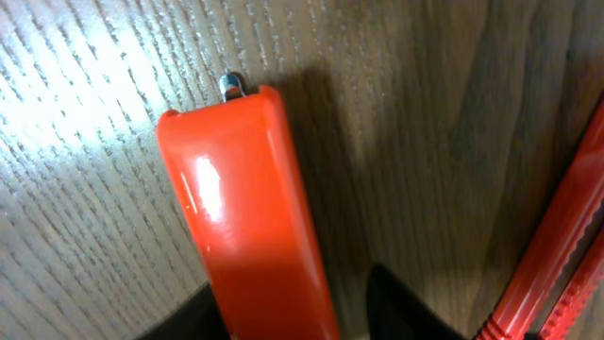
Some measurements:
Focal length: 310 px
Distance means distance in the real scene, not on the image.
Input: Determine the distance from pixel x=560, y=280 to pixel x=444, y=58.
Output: roughly 8.4 centimeters
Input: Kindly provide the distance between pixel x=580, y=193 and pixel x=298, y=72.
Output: Roughly 8.8 centimeters in a straight line.
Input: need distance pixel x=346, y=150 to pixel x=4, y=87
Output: That's roughly 8.3 centimeters.
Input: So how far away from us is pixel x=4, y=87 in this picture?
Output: Depth: 7.0 centimeters.
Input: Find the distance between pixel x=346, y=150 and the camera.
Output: 8.4 centimeters or so.
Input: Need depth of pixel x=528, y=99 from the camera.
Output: Maybe 8.3 centimeters.
